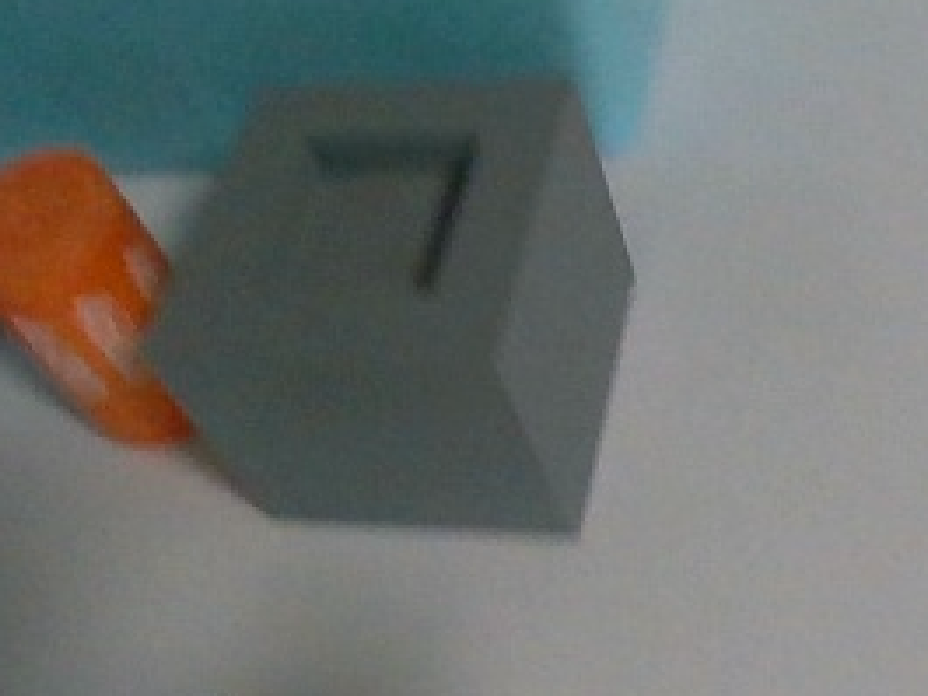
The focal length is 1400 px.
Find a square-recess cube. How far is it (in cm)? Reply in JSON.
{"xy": [397, 309], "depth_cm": 32.1}
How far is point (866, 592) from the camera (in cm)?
34.9
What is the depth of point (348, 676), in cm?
36.3
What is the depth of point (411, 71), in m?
0.417
